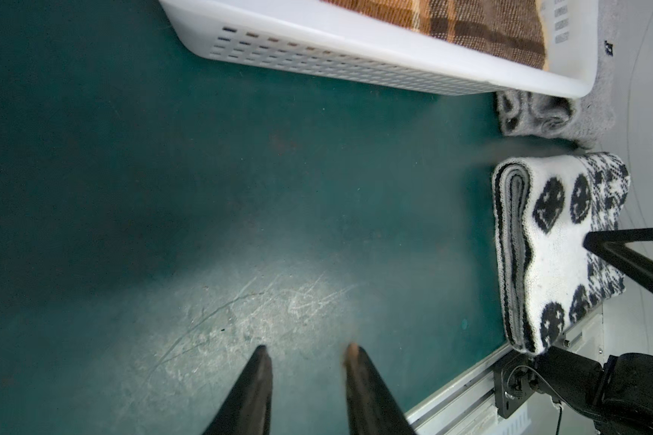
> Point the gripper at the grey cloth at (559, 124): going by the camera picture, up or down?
up
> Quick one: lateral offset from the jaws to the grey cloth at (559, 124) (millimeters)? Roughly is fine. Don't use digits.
right two hundred ninety millimetres
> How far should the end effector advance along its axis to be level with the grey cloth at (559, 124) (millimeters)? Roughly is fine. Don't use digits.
two hundred forty-nine millimetres
